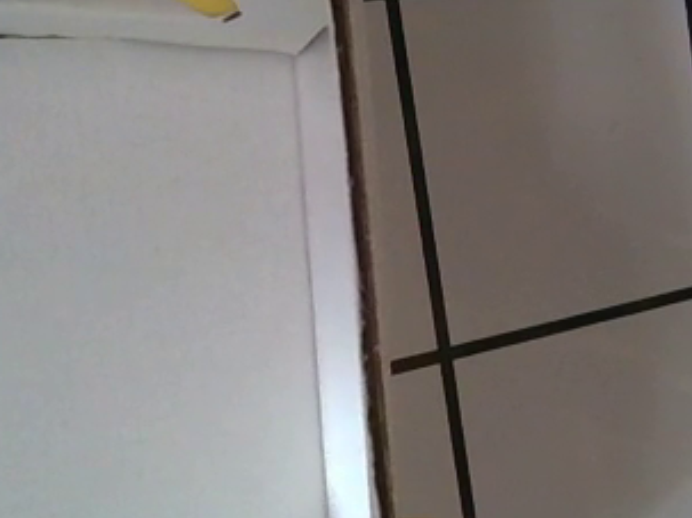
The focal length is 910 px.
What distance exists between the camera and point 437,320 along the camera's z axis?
9.80 inches

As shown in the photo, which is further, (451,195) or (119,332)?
(451,195)

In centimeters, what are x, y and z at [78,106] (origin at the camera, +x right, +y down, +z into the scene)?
(-6.3, -3.6, 21.4)

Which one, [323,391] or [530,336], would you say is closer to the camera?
[323,391]

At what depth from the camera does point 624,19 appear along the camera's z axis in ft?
0.872

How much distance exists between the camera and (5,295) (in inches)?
8.26

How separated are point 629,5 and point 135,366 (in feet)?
0.577

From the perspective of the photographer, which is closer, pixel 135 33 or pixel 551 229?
pixel 135 33

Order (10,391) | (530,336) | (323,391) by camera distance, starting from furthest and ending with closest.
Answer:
(530,336) > (323,391) > (10,391)

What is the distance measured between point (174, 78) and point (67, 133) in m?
0.029

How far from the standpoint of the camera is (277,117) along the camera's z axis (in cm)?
23.1

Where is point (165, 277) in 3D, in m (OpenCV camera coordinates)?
(-0.044, 0.004, 0.222)

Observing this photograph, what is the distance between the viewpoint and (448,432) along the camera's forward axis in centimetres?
25.1

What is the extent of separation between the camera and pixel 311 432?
0.780ft

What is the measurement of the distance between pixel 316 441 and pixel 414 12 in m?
0.118

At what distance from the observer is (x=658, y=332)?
0.902 feet

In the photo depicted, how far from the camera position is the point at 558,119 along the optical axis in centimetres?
25.9

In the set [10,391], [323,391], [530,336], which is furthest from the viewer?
[530,336]

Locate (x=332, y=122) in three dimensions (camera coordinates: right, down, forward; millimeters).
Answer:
(-3, -35, 230)

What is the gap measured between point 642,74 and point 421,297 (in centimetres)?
9.8

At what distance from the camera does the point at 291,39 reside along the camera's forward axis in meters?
0.221

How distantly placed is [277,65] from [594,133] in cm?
9.8
